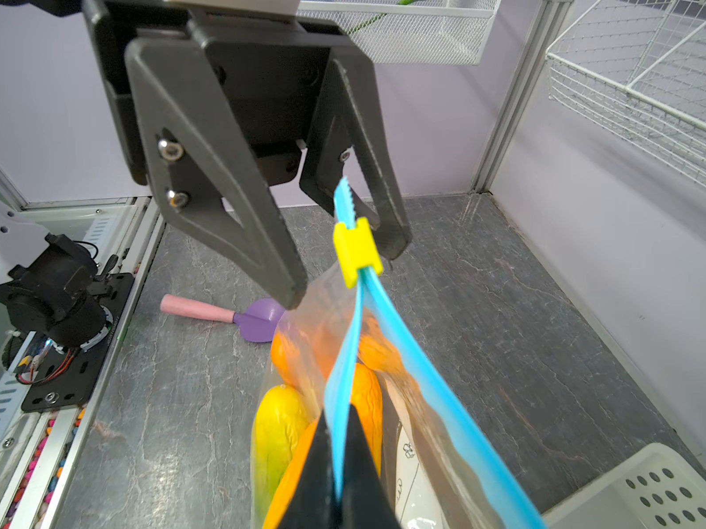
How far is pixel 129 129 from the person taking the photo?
10.2 centimetres

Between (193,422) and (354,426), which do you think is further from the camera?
(193,422)

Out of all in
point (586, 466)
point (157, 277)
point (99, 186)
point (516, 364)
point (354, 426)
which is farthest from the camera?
point (99, 186)

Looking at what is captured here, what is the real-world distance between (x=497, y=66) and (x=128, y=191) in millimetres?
794

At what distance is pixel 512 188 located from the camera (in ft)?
2.20

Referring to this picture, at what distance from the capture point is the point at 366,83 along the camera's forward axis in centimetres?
12.0

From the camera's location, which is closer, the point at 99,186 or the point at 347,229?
the point at 347,229

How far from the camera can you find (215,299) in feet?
1.55

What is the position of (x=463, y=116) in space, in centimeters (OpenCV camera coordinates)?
(22.7, -28.8, 62.9)

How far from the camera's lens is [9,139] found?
0.50 m

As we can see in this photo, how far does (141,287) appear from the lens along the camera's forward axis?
1.578 ft

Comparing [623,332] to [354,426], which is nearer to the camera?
[354,426]

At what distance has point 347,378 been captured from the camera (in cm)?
8.1

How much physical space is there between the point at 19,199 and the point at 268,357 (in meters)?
0.64

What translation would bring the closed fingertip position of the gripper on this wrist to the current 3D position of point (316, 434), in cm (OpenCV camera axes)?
(-0.4, -0.8, -2.0)

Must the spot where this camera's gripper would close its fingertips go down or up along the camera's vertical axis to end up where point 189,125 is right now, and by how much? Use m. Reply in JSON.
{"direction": "up", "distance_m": 0.087}

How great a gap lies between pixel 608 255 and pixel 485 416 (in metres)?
0.32

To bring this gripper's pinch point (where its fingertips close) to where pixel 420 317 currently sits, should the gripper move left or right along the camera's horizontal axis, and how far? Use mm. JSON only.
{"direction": "right", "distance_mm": 109}

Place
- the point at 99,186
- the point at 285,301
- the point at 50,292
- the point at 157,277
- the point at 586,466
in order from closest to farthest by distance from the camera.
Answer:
1. the point at 285,301
2. the point at 50,292
3. the point at 586,466
4. the point at 157,277
5. the point at 99,186

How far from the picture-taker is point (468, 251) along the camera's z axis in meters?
0.58

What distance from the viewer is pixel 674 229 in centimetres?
40.8

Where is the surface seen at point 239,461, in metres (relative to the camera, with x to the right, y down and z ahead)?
(-0.129, 0.207, 0.332)

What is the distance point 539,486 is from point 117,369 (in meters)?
0.53

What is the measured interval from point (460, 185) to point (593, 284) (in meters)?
0.34

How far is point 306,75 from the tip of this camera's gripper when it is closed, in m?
0.12

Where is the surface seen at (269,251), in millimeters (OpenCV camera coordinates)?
(-27, -4, 93)

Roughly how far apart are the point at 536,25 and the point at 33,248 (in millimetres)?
812
